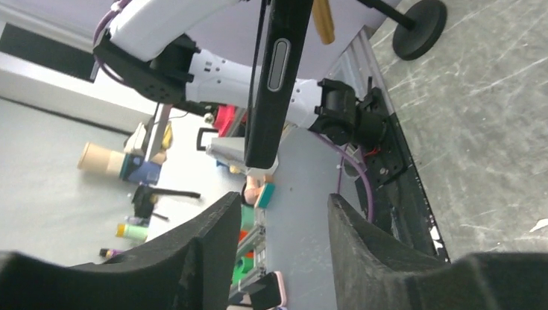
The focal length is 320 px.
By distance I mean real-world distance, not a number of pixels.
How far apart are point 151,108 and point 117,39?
298.1cm

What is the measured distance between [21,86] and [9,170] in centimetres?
76.8

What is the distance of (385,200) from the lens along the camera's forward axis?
51.4 cm

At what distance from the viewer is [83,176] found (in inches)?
111.99

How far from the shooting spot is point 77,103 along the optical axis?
305.1 cm

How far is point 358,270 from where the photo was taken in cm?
7.8

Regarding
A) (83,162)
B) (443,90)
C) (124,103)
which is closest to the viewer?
(443,90)

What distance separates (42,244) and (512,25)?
2.95 metres

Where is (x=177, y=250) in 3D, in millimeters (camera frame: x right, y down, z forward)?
(-24, 24, 82)

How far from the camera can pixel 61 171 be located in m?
2.79

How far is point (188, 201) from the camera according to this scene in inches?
111.29

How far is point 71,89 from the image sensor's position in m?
2.96

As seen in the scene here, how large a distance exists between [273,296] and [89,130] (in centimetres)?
300.9

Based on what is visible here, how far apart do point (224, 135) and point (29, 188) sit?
202.6 cm

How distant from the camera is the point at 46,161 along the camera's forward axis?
9.186ft

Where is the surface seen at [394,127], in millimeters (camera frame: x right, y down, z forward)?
(208, -48, 543)

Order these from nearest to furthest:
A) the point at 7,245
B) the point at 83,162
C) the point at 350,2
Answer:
1. the point at 350,2
2. the point at 7,245
3. the point at 83,162

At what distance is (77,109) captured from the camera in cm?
309.3

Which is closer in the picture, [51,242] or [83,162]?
[51,242]

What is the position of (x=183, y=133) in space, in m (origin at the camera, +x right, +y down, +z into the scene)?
(-0.872, -0.206, 3.214)

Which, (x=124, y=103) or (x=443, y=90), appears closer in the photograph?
(x=443, y=90)

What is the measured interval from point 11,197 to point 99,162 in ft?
2.06

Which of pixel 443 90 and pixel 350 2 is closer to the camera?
pixel 443 90
